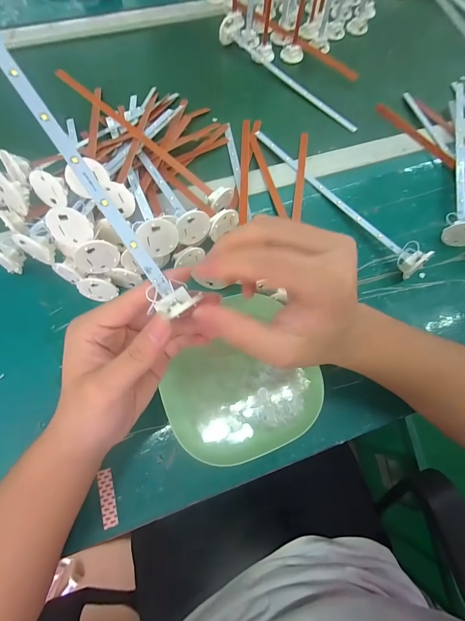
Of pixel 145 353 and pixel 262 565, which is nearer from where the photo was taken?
pixel 145 353

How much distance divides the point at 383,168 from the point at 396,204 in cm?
6.6

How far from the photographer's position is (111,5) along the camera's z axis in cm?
56.8

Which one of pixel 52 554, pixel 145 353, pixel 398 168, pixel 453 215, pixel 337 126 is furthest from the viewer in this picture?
pixel 337 126

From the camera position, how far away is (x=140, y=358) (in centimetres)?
16.5

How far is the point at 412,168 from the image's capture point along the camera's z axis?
391 millimetres

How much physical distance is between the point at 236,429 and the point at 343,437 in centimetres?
10.3

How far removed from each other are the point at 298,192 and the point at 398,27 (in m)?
0.488

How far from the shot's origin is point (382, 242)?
331 mm

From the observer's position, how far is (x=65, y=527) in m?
0.210

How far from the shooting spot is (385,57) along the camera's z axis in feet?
1.679

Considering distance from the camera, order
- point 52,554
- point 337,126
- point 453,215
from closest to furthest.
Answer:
1. point 52,554
2. point 453,215
3. point 337,126

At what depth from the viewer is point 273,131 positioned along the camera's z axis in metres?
0.508

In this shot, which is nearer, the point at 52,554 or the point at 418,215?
the point at 52,554

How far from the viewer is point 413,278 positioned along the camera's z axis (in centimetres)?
33.0

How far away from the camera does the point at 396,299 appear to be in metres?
0.316

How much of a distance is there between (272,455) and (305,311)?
159 mm

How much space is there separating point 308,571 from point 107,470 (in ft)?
0.973

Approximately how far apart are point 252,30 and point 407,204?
426mm

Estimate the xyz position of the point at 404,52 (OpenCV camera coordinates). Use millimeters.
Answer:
(313, -468, 511)

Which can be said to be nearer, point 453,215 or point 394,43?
point 453,215

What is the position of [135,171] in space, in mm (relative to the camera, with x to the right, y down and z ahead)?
(-120, -172, 350)

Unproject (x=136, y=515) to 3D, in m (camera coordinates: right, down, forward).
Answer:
(-0.083, 0.176, 0.242)
